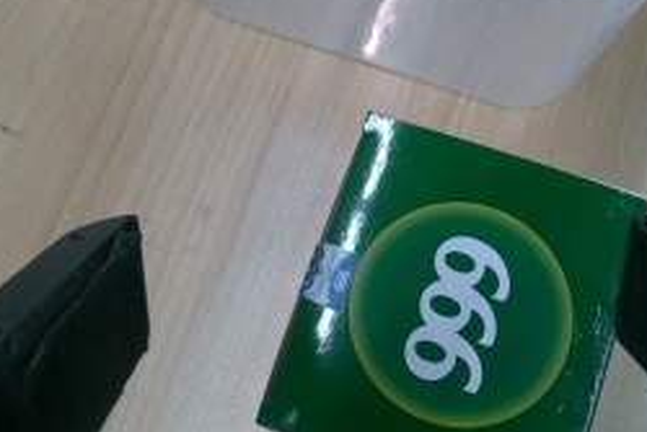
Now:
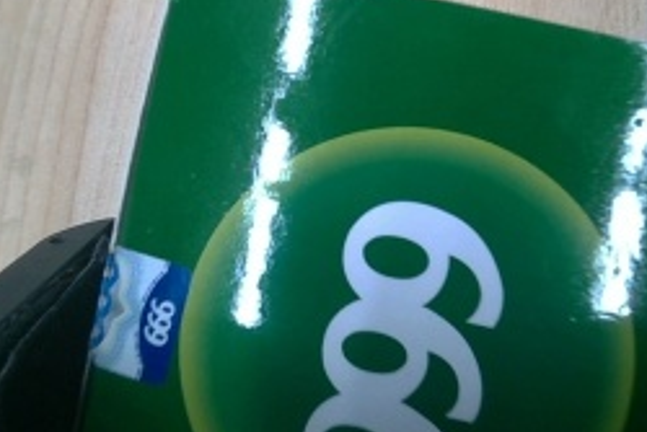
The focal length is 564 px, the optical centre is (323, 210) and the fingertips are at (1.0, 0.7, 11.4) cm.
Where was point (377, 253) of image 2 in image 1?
[451, 259]
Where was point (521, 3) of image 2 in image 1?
[541, 150]
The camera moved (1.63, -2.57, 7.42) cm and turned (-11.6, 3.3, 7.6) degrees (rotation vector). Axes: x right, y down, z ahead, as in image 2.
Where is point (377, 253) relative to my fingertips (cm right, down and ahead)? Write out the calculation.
Same point in image 1: (451, 259)
Lens distortion: small
Corrected for the turn = (451, 259) rotated by (11.6, -3.3, -7.6) degrees = (416, 130)
Parallax in y = 130 − 253 = -123 px
Pixels from centre = 130 − 210 = -80 px
Depth = (focal length × move down − pixels from centre × move ahead) ÷ parallax = (564 × (-2.57) − (-80) × 7.42) ÷ (-123) = (-1449.48 − (-593.6)) ÷ (-123) = -855.88 ÷ (-123) = 7.0 cm
Right of the camera = (x − centre x) × depth ÷ focal length = (377 − 323) × 7.0 ÷ 564 = 0.7 cm
Down from the camera = (y − centre y) × depth ÷ focal length = (253 − 210) × 7.0 ÷ 564 = 0.5 cm
Offset = (right, down, depth) − fingertips = (0.7, 0.5, 7.0) − (1.0, 0.7, 11.4) = (-0.3, -0.2, -4.4) cm
Between the fingers? maybe
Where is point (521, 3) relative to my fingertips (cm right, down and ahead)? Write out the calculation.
Same point in image 1: (541, 150)
Lens distortion: small
Corrected for the turn = (541, 150) rotated by (11.6, -3.3, -7.6) degrees = (496, 5)
Parallax in x = 496 − 521 = -25 px
Pixels from centre = 496 − 323 = 173 px
Depth = (focal length × move right − pixels from centre × move ahead) ÷ parallax = (564 × 1.63 − 173 × 7.42) ÷ (-25) = (919.32 − 1283.66) ÷ (-25) = -364.34 ÷ (-25) = 14.6 cm
Right of the camera = (x − centre x) × depth ÷ focal length = (521 − 323) × 14.6 ÷ 564 = 5.1 cm
Down from the camera = (y − centre y) × depth ÷ focal length = (3 − 210) × 14.6 ÷ 564 = -5.4 cm
Offset = (right, down, depth) − fingertips = (5.1, -5.4, 14.6) − (1.0, 0.7, 11.4) = (4.1, -6.1, 3.2) cm
Between the fingers? no
